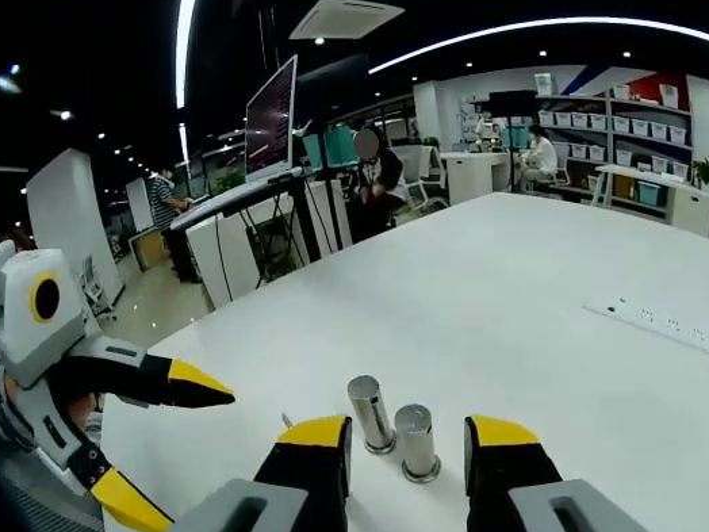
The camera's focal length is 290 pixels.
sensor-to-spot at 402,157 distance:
2.427 m
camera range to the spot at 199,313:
2.214 m
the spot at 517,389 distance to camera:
0.191 m
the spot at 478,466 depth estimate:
0.058 m
